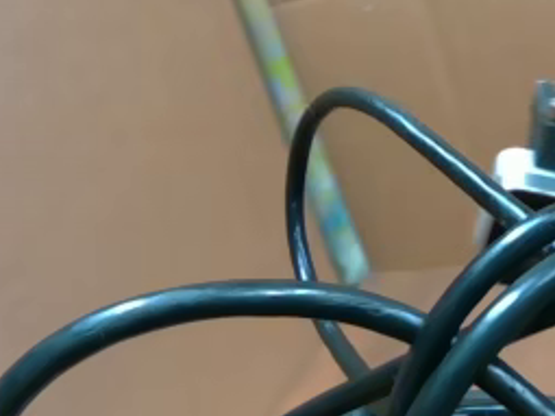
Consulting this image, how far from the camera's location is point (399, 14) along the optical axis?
33.69 inches

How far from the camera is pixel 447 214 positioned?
0.968 meters

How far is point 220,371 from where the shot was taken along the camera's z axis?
814 millimetres

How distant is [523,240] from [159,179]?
27.09 inches

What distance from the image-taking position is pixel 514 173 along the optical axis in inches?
8.14

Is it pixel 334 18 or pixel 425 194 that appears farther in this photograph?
pixel 425 194

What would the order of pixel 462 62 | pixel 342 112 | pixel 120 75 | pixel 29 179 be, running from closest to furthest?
pixel 29 179
pixel 120 75
pixel 462 62
pixel 342 112

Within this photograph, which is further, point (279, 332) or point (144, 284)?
point (279, 332)

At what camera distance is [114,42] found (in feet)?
2.395

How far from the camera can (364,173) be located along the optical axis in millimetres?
1000

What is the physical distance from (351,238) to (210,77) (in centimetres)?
34.7

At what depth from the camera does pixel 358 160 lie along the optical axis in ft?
3.255

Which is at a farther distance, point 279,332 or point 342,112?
point 342,112

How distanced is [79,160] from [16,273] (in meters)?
0.117

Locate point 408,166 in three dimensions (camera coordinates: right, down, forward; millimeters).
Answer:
(180, -57, 959)

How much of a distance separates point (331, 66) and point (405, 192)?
0.660ft

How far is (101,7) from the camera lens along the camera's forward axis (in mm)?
721

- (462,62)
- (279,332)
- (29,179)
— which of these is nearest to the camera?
(29,179)

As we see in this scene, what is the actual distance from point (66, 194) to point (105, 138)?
0.234 feet

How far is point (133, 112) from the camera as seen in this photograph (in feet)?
2.442

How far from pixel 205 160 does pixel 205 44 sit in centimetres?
13.2

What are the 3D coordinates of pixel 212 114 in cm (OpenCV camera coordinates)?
(-6.9, -10.6, 83.6)

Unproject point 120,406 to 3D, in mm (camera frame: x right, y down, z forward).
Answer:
(-142, 186, 703)
